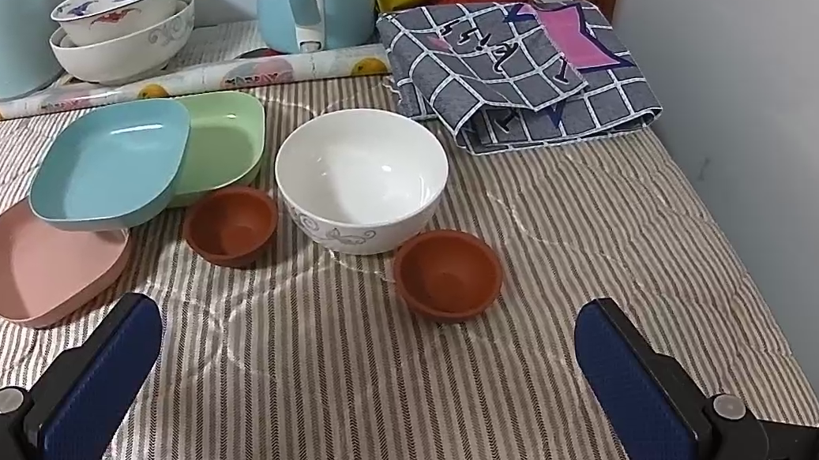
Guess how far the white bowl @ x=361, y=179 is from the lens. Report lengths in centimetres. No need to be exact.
around 39 centimetres

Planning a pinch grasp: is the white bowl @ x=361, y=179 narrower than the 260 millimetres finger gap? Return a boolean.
true

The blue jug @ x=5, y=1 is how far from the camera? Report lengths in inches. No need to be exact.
around 18 inches

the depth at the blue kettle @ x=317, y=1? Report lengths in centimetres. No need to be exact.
around 50 centimetres

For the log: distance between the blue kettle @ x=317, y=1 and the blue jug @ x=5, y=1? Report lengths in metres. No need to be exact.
around 0.41 metres

